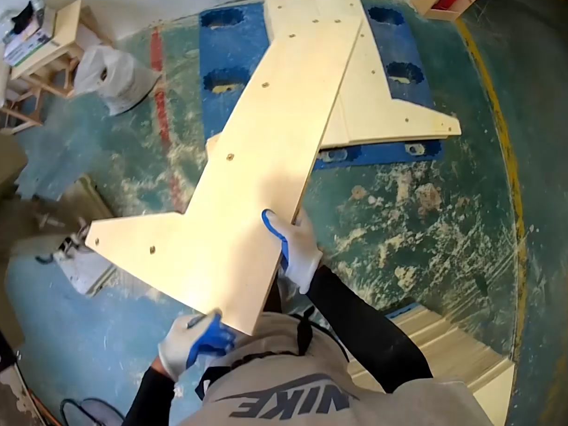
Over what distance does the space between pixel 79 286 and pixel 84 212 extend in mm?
439

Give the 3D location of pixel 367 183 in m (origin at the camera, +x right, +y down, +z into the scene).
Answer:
(0.421, -0.153, 1.402)

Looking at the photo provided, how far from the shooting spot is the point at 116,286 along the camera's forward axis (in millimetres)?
1277

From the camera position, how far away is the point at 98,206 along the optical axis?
4.014ft

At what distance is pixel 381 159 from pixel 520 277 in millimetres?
1385

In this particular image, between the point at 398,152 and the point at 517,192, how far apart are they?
3.522 feet

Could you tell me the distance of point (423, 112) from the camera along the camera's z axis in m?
1.07

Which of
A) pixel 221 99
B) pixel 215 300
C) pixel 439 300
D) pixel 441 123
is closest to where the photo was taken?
pixel 215 300

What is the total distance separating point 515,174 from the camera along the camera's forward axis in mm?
1465

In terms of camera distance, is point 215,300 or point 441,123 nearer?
point 215,300

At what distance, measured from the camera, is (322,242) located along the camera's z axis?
1392mm

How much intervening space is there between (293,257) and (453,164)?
4.732 ft

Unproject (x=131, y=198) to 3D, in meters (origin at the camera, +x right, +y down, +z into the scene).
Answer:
(-0.773, -0.085, 1.304)

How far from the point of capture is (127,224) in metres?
0.59

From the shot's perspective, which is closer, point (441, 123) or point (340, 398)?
point (340, 398)

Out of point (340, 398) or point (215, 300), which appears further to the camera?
point (215, 300)

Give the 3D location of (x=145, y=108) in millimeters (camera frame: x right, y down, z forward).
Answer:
(-715, -556, 1295)

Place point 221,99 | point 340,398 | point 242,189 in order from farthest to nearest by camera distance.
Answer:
1. point 221,99
2. point 242,189
3. point 340,398

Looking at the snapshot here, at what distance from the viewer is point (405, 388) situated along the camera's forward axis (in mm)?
291

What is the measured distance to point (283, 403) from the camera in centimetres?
28.7

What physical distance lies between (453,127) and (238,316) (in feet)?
3.87

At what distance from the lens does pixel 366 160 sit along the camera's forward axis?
1250 millimetres

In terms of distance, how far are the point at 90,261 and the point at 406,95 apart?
1790 millimetres
